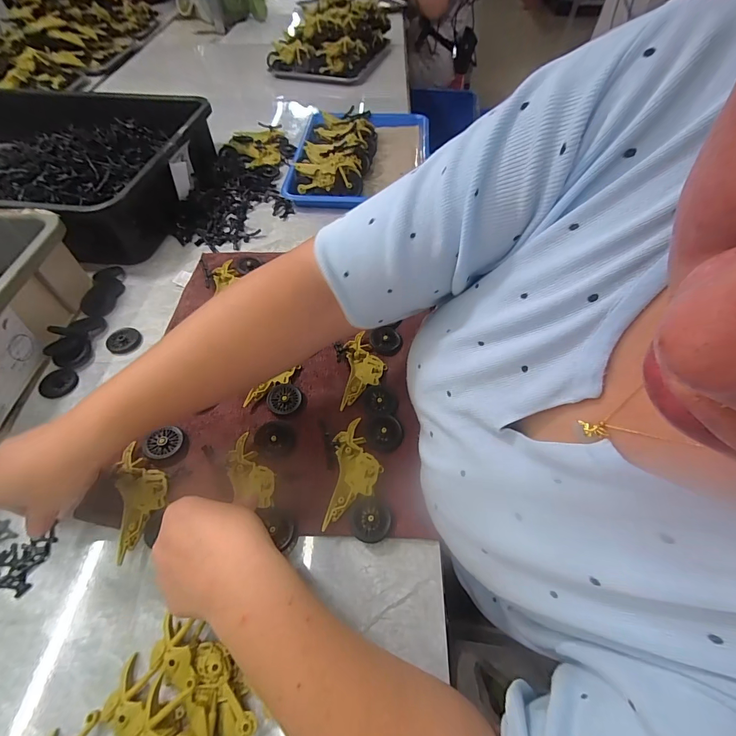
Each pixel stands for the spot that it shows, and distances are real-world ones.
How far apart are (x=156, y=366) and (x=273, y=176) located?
543 millimetres

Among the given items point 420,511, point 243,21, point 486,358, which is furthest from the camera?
point 243,21

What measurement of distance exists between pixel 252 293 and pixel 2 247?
47.3 cm

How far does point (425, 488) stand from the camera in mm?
302

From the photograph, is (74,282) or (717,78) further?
(74,282)

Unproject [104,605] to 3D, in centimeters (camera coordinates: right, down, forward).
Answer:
(-21.4, 19.4, 29.2)

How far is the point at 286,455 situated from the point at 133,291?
1.146ft

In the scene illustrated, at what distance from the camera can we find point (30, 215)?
1.428 ft

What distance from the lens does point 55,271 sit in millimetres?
448

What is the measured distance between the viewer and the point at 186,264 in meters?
0.534

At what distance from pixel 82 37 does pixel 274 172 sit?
90.3 cm

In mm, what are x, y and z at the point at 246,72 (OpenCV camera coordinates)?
(-343, -834, 1013)

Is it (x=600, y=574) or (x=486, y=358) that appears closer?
(x=600, y=574)

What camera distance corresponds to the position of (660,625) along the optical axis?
0.172 m

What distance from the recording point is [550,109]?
0.183 m

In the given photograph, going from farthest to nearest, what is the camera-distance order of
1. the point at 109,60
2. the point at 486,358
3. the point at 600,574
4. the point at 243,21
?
the point at 243,21, the point at 109,60, the point at 486,358, the point at 600,574

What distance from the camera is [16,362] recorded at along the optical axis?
1.278ft

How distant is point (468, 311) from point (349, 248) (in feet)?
0.322

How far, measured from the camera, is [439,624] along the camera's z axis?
28.6 cm

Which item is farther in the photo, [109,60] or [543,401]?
[109,60]

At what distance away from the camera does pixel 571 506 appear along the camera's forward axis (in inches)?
8.06

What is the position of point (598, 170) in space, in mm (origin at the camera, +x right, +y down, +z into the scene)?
(114, -98, 178)

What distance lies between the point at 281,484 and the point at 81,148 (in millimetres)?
644
